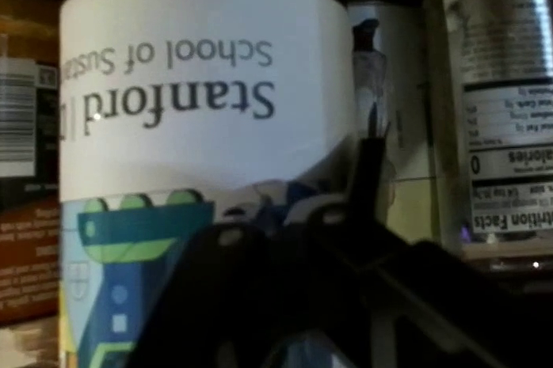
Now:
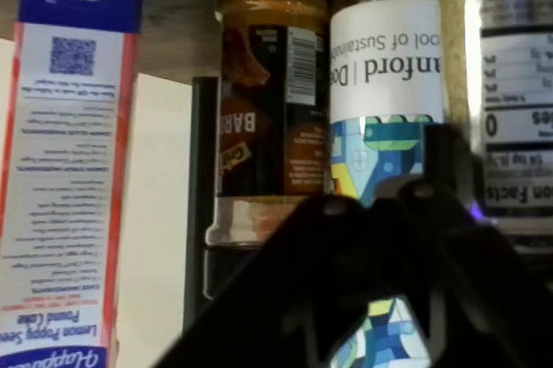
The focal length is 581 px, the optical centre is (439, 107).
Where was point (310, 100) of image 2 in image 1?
[25, 169]
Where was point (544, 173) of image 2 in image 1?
moved
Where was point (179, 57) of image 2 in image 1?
out of view
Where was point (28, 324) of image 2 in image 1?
out of view
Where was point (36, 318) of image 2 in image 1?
out of view
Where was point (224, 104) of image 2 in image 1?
out of view
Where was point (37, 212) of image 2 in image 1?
out of view
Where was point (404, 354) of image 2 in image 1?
out of view
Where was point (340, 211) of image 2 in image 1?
on the gripper
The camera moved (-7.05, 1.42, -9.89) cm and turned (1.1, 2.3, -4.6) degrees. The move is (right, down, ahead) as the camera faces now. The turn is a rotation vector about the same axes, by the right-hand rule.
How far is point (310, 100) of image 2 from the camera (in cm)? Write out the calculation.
In image 1: (25, 169)
Lens distortion: small
Without the rotation = (25, 169) rotated by (-1.1, -2.3, 4.6) degrees = (-16, 147)
Parallax in x = -16 - 310 = -326 px
Pixels from centre = -16 - 439 = -455 px
Depth = (focal length * move right - pixels from centre * move ahead) / parallax = (581 * (-7.05) - (-455) * (-9.89)) / (-326) = (-4096.05 - 4499.95) / (-326) = -8596 / (-326) = 26.4 cm
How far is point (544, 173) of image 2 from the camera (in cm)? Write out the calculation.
In image 1: it moved, so can't triangulate
Estimated depth ≈ 14.1 cm
